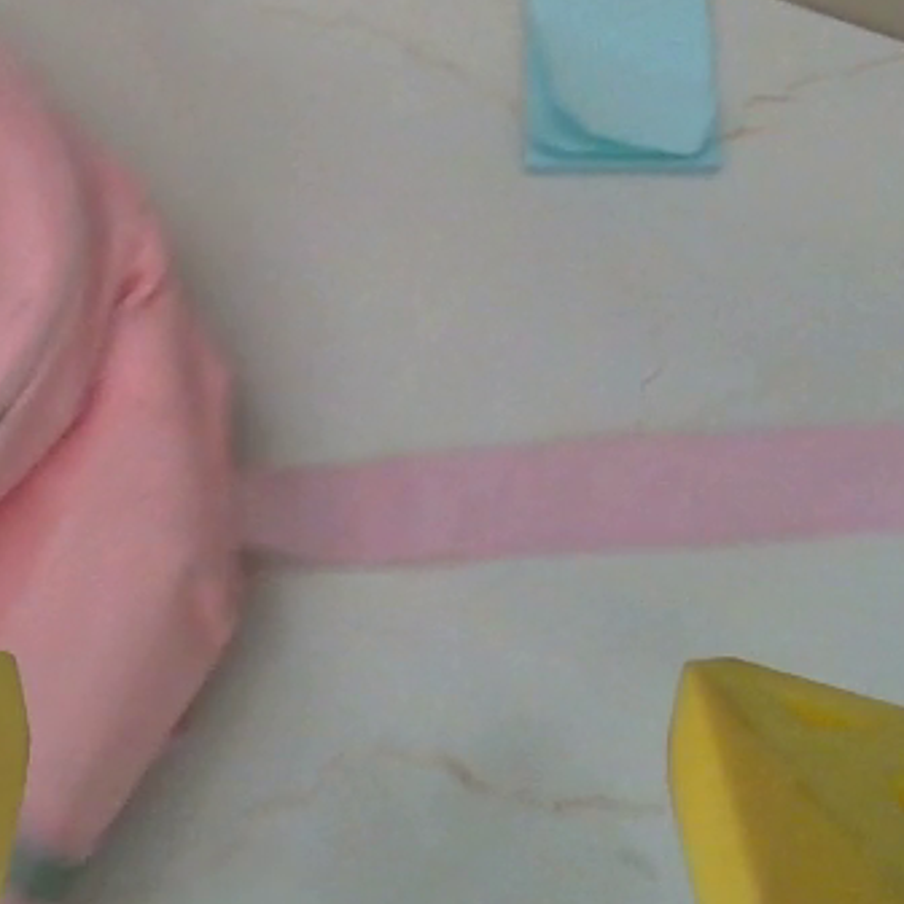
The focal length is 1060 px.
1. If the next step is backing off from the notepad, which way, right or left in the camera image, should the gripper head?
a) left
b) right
a)
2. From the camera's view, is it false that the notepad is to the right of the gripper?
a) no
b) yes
a)
